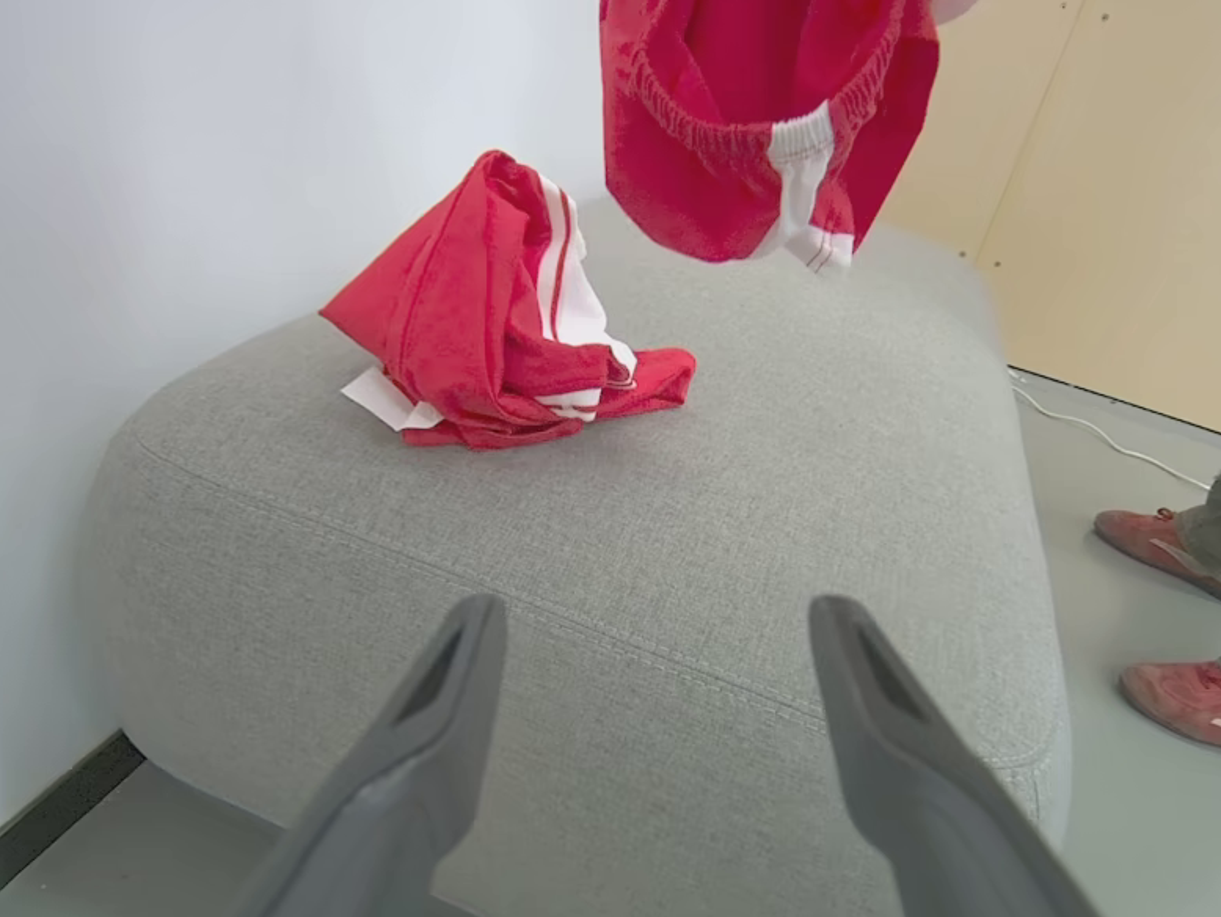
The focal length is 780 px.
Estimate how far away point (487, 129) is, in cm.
72.7
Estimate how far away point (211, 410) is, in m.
0.395
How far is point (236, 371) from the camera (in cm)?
42.4
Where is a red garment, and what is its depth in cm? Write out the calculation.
Position in the image: (476, 313)
Endpoints: (400, 236), (581, 426)
Size in the image = √((581 - 400)² + (426 - 236)²) = 262 px
Real size ≈ 12.6 cm
Depth = focal length · real size / size in the image = 780 · 12.6 / 262 = 37.5 cm
